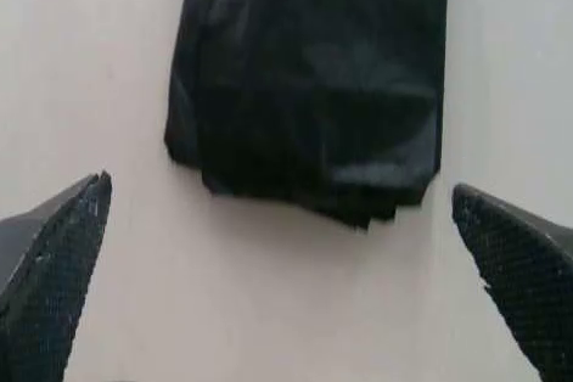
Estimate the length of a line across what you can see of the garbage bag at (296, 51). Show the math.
True size ≈ 33.6 cm
Opposite edges: (175, 47), (443, 57)
Apparent size = √((443 − 175)² + (57 − 47)²) = 268 px
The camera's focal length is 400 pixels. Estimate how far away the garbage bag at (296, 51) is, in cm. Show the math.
Distance = focal length × true size / apparent size = 400 × 33.6 / 268 = 50.1 cm
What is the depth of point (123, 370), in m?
0.63
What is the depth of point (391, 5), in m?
0.44
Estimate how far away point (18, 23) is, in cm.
66.3
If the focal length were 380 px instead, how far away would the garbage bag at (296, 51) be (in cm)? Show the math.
Distance = focal length × true size / apparent size = 380 × 33.6 / 268 = 47.6 cm
